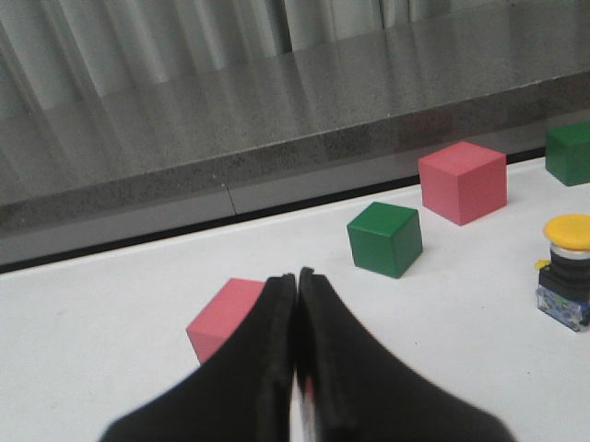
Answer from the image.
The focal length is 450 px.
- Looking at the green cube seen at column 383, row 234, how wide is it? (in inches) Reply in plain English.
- The green cube seen at column 383, row 234 is roughly 2.8 inches across.
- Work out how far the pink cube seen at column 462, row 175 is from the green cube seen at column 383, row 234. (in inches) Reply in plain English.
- Measured in 3D, the distance from the pink cube seen at column 462, row 175 to the green cube seen at column 383, row 234 is 4.3 inches.
